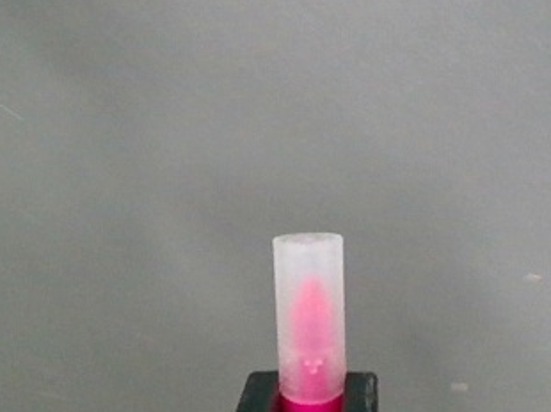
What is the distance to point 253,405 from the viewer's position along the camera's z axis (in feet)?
0.482

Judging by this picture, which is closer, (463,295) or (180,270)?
(463,295)

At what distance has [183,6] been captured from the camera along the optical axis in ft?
1.110

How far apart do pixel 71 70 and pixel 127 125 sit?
38 mm

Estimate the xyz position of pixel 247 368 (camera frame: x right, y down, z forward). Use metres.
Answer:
(-0.014, 0.088, 0.382)

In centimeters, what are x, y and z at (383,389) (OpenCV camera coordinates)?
(5.9, 10.0, 37.2)

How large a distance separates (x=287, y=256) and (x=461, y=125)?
7.86 inches

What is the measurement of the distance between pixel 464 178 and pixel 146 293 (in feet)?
0.587

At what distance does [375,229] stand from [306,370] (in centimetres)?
20.2

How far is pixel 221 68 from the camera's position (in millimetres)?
343

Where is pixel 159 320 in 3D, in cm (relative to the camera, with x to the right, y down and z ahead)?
(-6.2, 6.2, 38.4)

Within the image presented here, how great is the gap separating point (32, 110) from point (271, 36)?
0.129m

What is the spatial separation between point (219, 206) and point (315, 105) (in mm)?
73

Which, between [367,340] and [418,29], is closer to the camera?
[418,29]

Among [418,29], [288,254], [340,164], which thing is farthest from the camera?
[340,164]

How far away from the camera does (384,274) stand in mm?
355

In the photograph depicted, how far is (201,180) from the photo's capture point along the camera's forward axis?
0.359 meters

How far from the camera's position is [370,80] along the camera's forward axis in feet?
1.087

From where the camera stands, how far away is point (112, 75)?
13.92 inches

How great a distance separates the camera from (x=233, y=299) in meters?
0.373

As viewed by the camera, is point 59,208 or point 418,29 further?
point 59,208

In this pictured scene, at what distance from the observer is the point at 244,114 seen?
347mm

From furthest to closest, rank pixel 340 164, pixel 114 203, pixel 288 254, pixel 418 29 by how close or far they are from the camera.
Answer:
1. pixel 114 203
2. pixel 340 164
3. pixel 418 29
4. pixel 288 254
